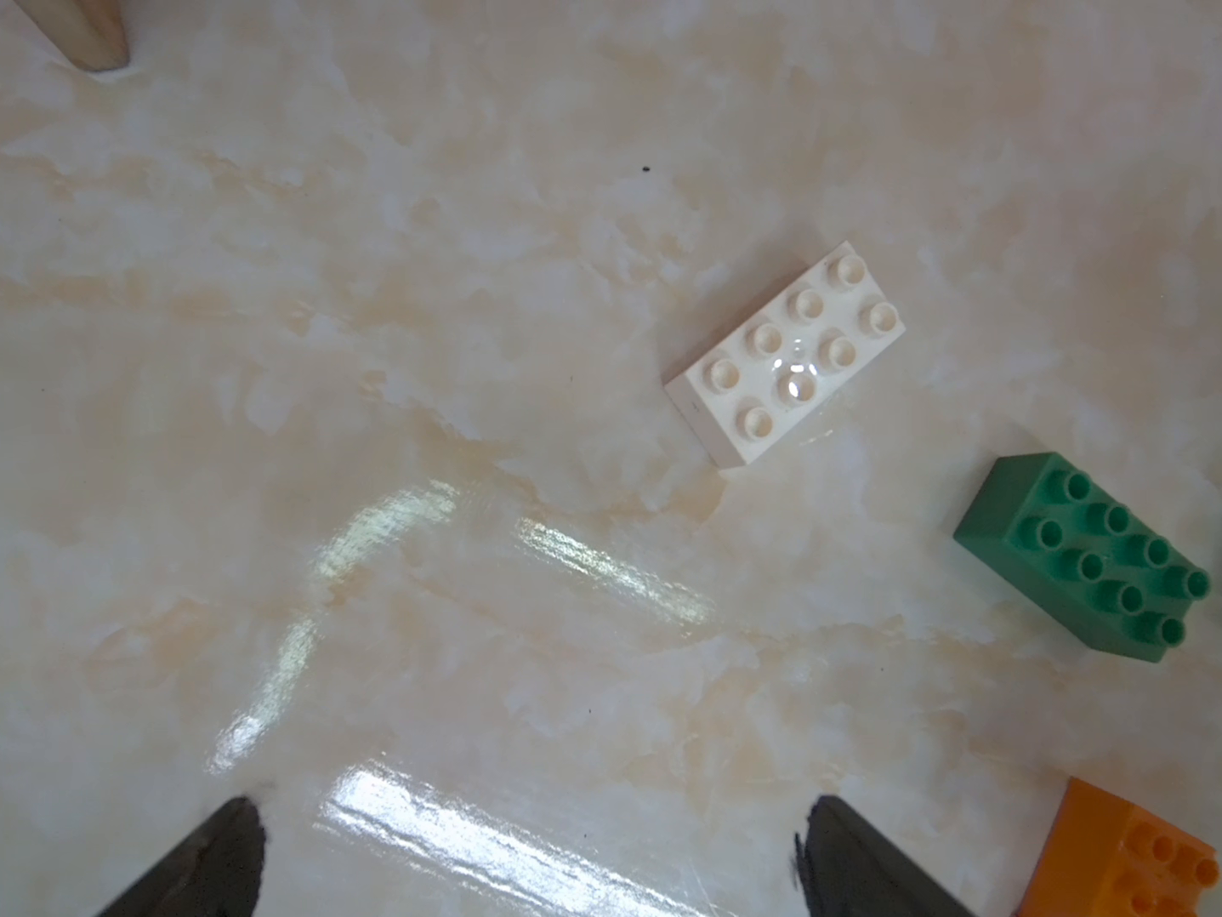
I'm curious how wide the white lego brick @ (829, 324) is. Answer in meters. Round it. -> 0.03
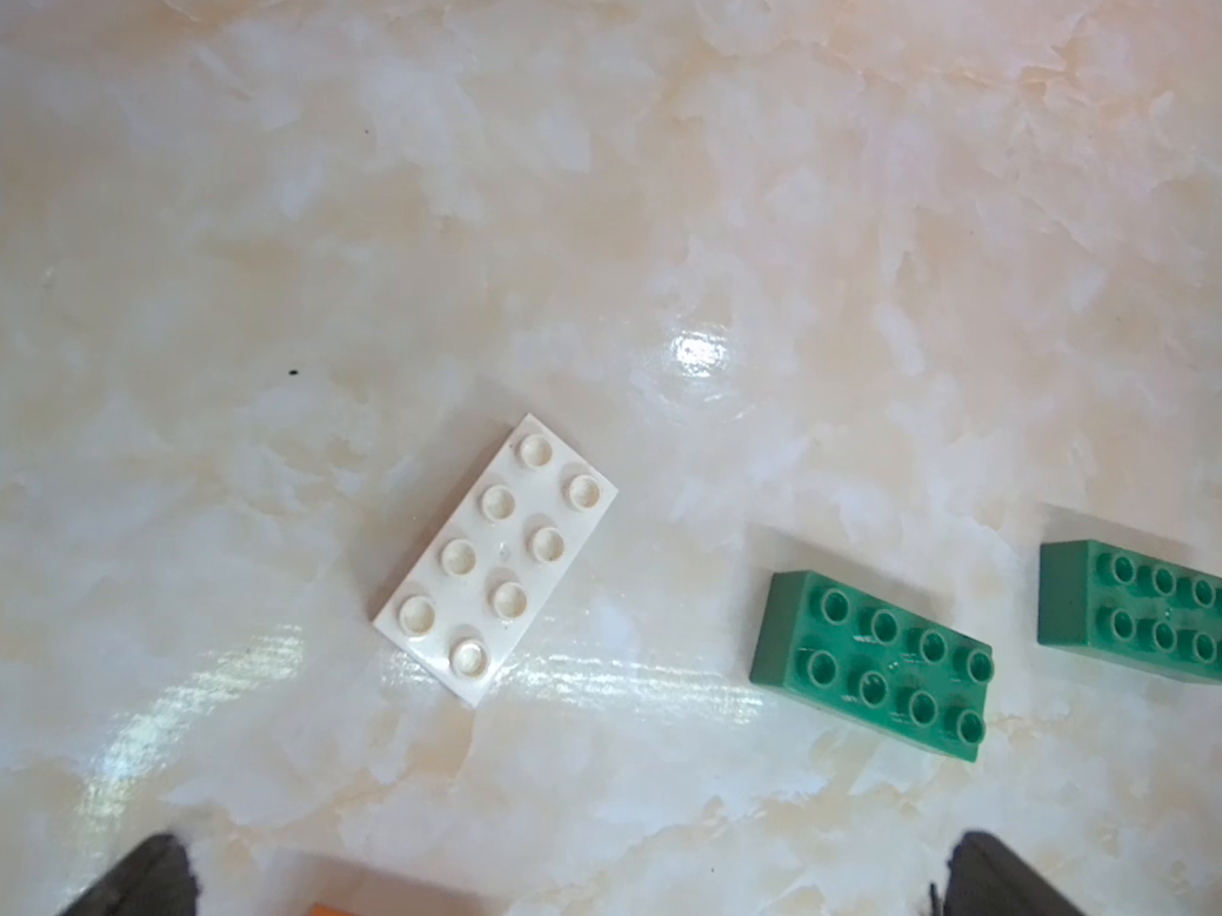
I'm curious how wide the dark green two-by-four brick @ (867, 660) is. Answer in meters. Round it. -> 0.03
